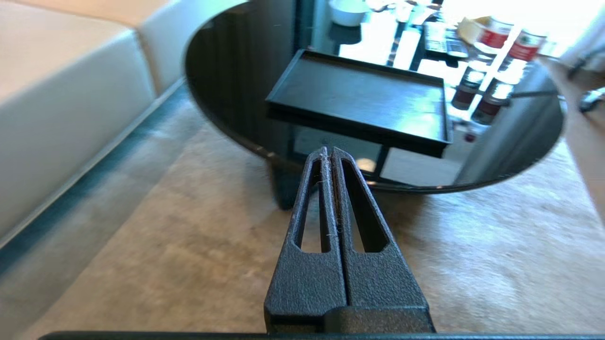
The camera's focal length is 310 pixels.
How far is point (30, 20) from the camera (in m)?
0.877
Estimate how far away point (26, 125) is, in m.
0.696
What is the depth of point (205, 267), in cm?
84.5
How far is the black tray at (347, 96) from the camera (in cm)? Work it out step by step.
Real size: about 36.6 cm
Edge pixels: (278, 81), (448, 119)
Apparent size = sqrt((448 - 278)^2 + (119 - 81)^2) = 174 px
Distance from the camera = focal length * real size / apparent size = 310 * 36.6 / 174 = 65.2 cm
